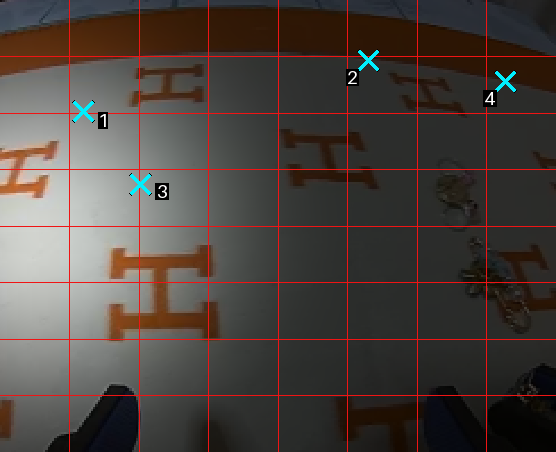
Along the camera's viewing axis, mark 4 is 0.313 m out.
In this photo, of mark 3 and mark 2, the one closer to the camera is mark 3.
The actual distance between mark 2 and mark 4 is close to 0.124 m.
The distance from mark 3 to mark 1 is 0.080 m.
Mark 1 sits 0.242 m from the camera.
